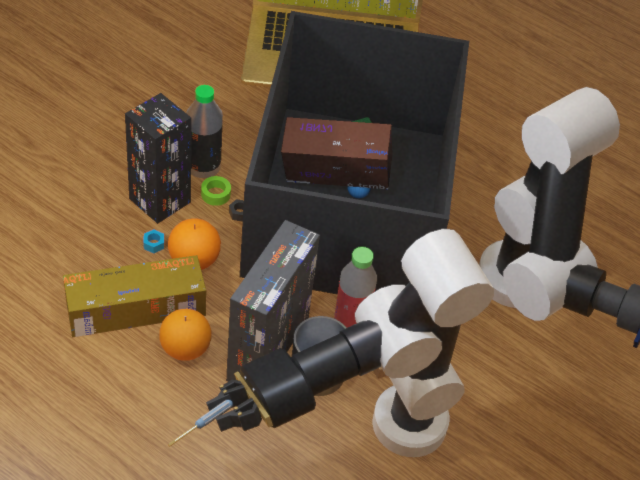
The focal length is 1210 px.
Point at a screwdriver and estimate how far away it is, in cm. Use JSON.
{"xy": [207, 418], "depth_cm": 150.9}
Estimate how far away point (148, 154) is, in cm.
186.6
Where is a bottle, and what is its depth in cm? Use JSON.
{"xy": [355, 286], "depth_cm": 177.1}
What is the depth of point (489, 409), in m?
1.80
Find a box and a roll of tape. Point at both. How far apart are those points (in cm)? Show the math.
Box: pixel (158, 157), depth ≈ 185.8 cm
Roll of tape: pixel (216, 184), depth ≈ 203.1 cm
Offset in the image plane ≈ 8.2 cm
Depth offset = 203.1 - 185.8 = 17.3 cm
Total distance = √(offset in the image plane² + depth offset²) = √(8.2² + 17.3²) = 19.1 cm
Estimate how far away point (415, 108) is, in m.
2.12
